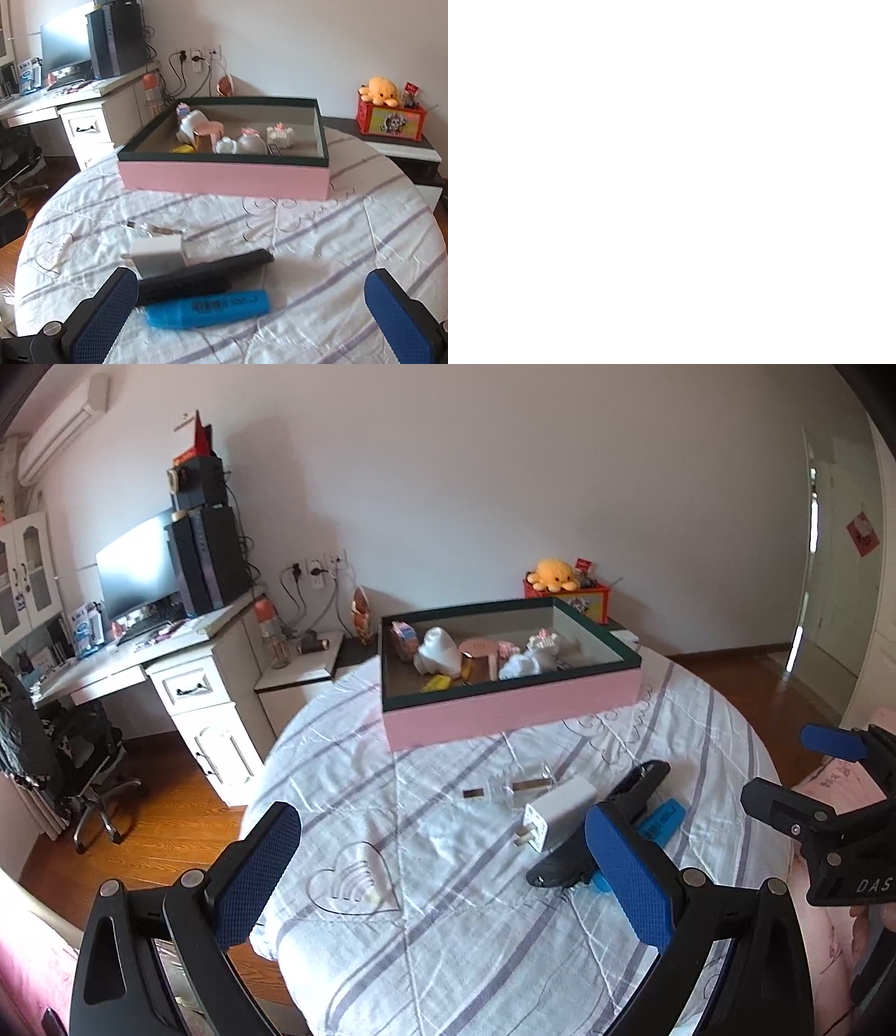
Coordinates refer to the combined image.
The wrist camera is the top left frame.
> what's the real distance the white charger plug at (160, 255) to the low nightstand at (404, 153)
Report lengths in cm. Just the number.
116.2
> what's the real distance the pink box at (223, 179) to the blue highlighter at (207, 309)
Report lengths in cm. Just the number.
17.2
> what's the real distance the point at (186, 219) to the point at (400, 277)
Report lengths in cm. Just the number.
24.4
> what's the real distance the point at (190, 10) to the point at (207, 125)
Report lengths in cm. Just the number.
119.1
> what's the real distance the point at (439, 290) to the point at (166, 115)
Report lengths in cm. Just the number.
49.7
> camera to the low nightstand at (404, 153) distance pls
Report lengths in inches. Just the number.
39.4
